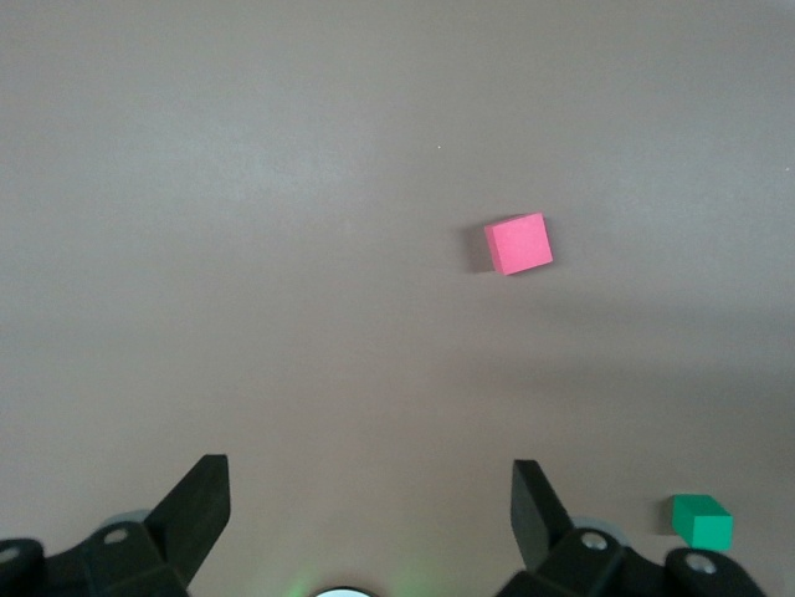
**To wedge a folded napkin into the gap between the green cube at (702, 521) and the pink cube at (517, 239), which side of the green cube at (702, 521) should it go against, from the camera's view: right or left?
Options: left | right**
left

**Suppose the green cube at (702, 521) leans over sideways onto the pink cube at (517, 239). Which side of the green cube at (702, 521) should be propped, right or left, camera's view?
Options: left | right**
left

